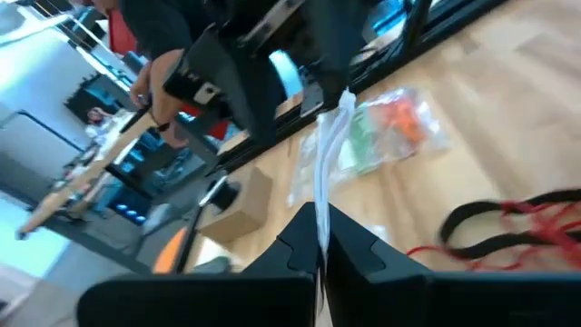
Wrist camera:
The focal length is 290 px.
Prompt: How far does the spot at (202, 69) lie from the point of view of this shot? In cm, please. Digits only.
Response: 17.5

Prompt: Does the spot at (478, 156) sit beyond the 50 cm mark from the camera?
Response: no

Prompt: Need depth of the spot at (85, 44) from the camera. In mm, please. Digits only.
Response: 3810

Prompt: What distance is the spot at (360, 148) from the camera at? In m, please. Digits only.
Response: 0.399

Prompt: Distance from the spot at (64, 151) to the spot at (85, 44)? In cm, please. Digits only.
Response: 146.0

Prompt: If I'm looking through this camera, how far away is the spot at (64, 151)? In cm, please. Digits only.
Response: 401.0

